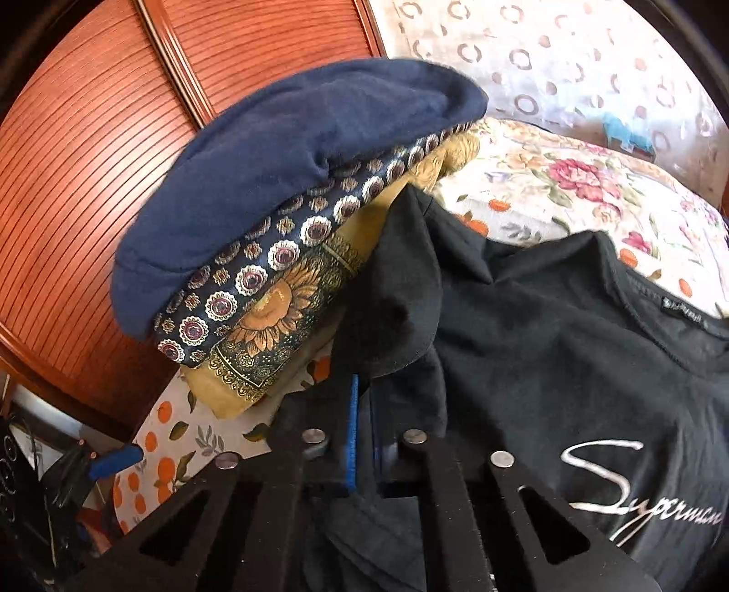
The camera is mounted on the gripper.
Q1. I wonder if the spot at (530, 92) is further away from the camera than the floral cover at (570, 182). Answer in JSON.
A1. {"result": true}

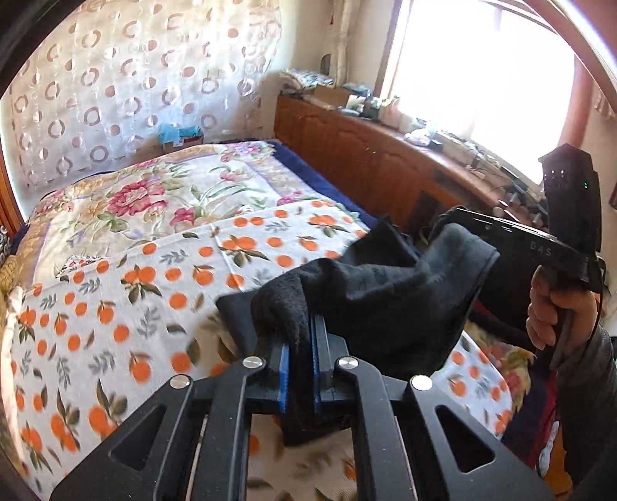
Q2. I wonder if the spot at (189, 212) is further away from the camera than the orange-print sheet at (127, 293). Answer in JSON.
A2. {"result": true}

